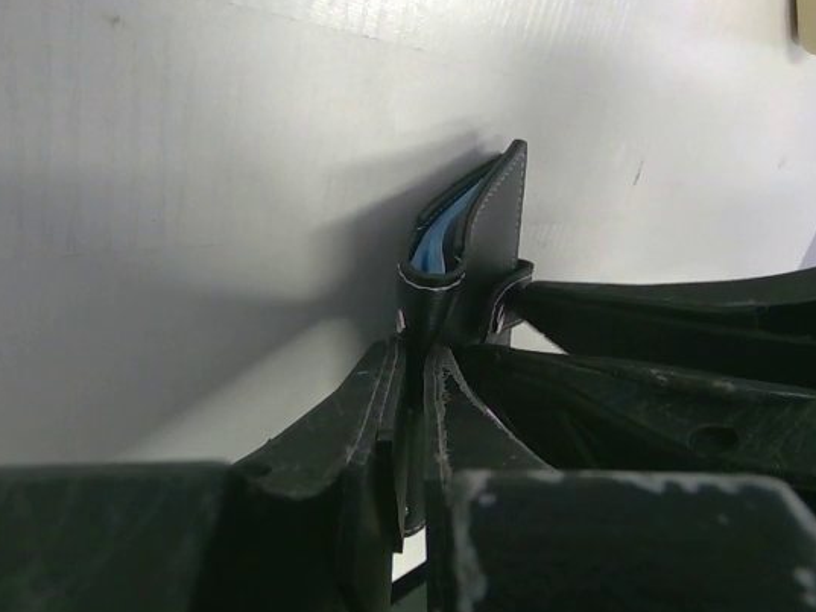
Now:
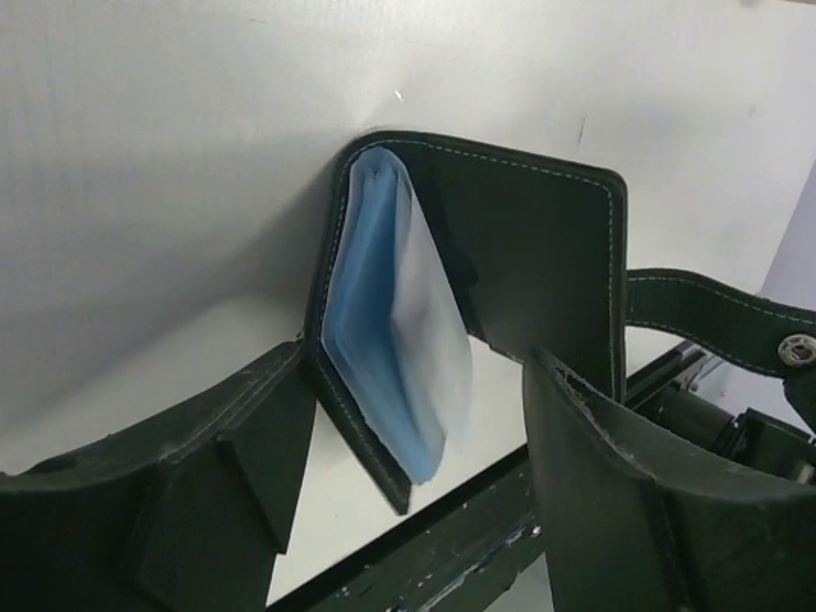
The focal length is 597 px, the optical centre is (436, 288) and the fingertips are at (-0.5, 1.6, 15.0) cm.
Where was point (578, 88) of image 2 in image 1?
[640, 131]
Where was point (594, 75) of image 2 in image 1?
[656, 118]
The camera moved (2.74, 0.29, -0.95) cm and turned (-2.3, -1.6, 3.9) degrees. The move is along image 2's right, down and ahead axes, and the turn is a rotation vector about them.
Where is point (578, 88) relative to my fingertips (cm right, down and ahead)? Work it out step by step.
In image 1: (640, 131)
Lens distortion: small
Corrected for the turn = (640, 131) rotated by (2.3, 1.6, -3.9) degrees = (649, 89)
Parallax in x = 649 - 578 = 71 px
Pixels from centre = 649 - 436 = 213 px
Depth = (focal length * move right - pixels from centre * move ahead) / parallax = (597 * 2.74 - 213 * (-0.95)) / 71 = (1635.78 - (-202.35)) / 71 = 1838.13 / 71 = 25.9 cm
Right of the camera = (x - centre x) * depth / focal length = (578 - 436) * 25.9 / 597 = 6.2 cm
Down from the camera = (y - centre y) * depth / focal length = (88 - 288) * 25.9 / 597 = -8.7 cm
From the fingertips = (right, down, depth) - fingertips = (6.2, -8.7, 25.9) - (-0.5, 1.6, 15.0) = (6.7, -10.3, 10.9) cm
If I closed now, would that point be between the fingertips? no
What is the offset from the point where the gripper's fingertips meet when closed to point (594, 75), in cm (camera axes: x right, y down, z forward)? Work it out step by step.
In image 1: (656, 118)
Lens distortion: small
Corrected for the turn = (656, 118) rotated by (2.3, 1.6, -3.9) degrees = (665, 74)
Parallax in x = 665 - 594 = 71 px
Pixels from centre = 665 - 436 = 229 px
Depth = (focal length * move right - pixels from centre * move ahead) / parallax = (597 * 2.74 - 229 * (-0.95)) / 71 = (1635.78 - (-217.55)) / 71 = 1853.33 / 71 = 26.1 cm
Right of the camera = (x - centre x) * depth / focal length = (594 - 436) * 26.1 / 597 = 6.9 cm
Down from the camera = (y - centre y) * depth / focal length = (75 - 288) * 26.1 / 597 = -9.3 cm
From the fingertips = (right, down, depth) - fingertips = (6.9, -9.3, 26.1) - (-0.5, 1.6, 15.0) = (7.4, -10.9, 11.1) cm
If I closed now, would that point be between the fingertips? no
